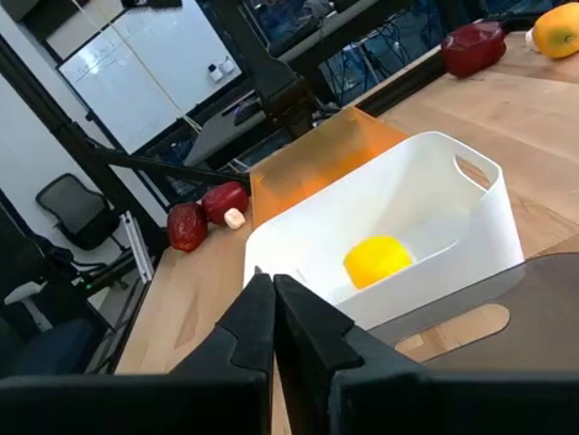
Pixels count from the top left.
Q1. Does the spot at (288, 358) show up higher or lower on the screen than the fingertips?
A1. lower

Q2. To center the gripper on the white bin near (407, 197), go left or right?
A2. right

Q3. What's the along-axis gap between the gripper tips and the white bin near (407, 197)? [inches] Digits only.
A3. 10.5

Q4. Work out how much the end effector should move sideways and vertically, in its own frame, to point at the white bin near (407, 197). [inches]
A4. right: 5.7; down: 2.1

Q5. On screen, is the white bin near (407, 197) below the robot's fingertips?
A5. no

